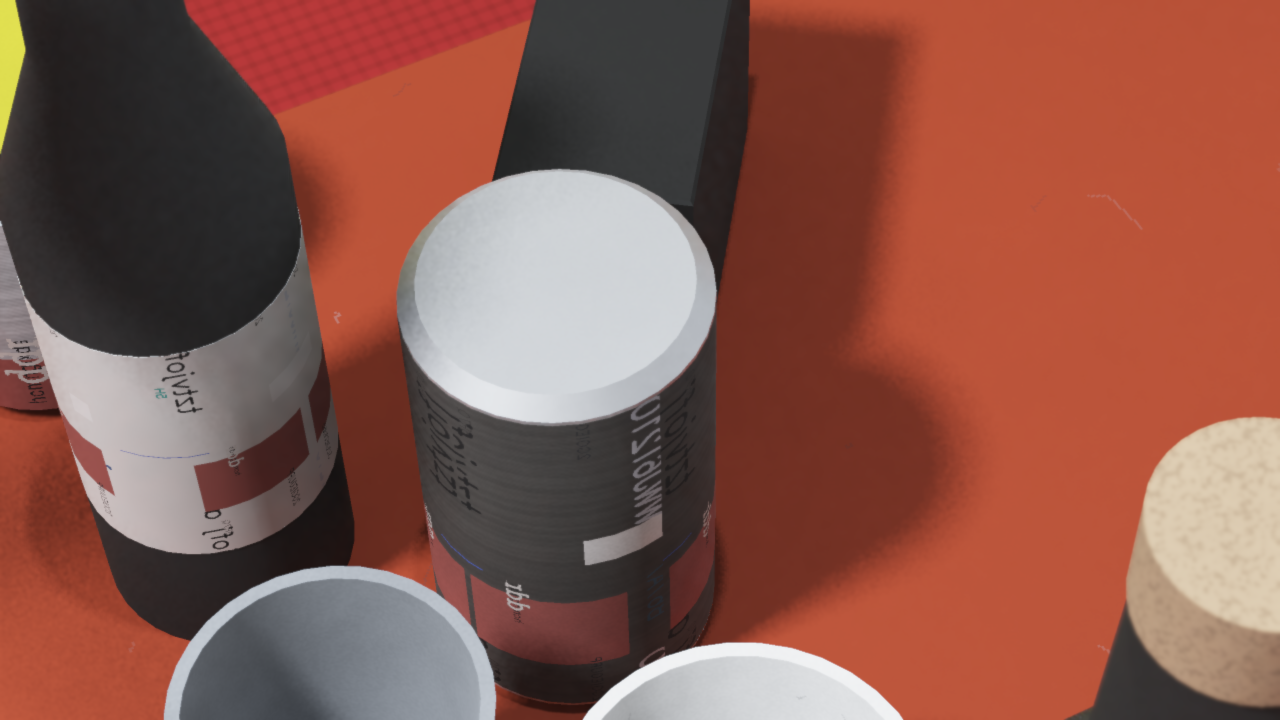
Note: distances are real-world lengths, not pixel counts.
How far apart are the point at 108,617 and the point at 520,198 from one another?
163 millimetres

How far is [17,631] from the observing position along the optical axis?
0.677m

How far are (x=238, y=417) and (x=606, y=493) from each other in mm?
82

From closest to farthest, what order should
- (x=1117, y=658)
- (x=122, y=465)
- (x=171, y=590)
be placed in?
(x=1117, y=658)
(x=122, y=465)
(x=171, y=590)

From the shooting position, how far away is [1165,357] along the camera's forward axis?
719mm

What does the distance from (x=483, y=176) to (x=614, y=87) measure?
0.357 ft

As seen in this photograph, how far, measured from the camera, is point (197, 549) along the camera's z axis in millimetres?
640

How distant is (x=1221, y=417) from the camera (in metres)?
0.708

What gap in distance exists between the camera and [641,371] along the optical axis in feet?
1.865

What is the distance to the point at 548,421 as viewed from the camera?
56.6cm

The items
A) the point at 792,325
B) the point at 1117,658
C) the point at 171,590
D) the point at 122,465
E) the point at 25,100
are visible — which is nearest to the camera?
the point at 1117,658

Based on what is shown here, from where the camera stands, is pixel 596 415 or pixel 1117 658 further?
pixel 596 415

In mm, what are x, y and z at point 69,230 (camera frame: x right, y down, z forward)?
(-112, -25, 557)

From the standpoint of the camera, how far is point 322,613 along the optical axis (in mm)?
584

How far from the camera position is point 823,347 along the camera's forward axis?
0.723 m

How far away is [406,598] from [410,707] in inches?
1.52

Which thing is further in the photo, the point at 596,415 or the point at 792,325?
the point at 792,325

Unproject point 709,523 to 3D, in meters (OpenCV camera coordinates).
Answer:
(0.016, 0.037, 0.639)

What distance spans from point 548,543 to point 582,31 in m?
0.133

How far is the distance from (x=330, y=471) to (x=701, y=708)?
119 mm

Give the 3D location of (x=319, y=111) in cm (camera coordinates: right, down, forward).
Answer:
(-8.7, -6.8, 77.3)

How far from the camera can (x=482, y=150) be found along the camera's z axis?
0.763 metres
